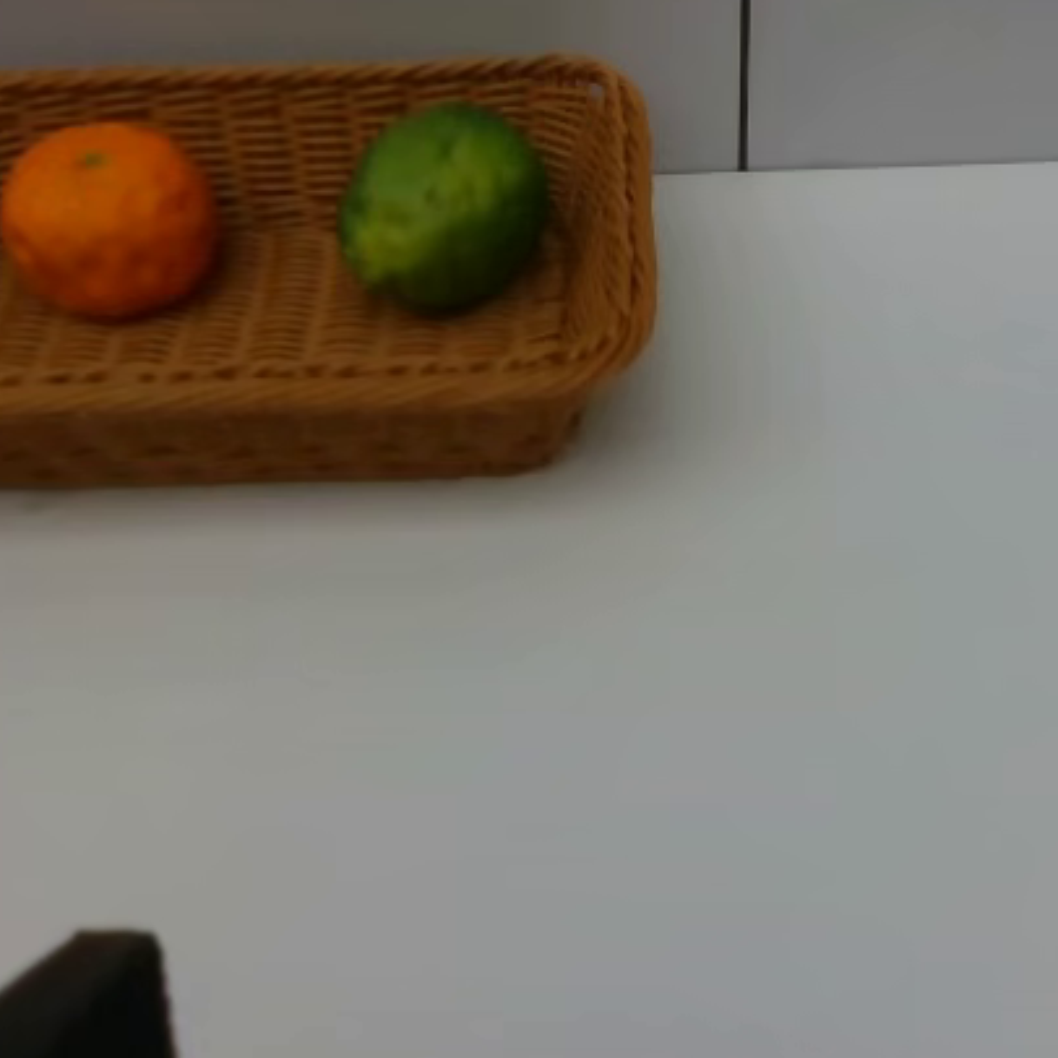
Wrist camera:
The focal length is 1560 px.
**Question:** Look at the light basket at column 230, row 431: is the lime to its left or its right in the photo?
**Answer:** right

**Question:** if the fingers only open to 200 millimetres, is the lime narrow enough for them? Write 1 for yes and 0 for no.
**Answer:** 1

**Question:** If someone slid the lime over to the light basket at column 230, row 431, would it travel up or down in the frame?
**Answer:** down

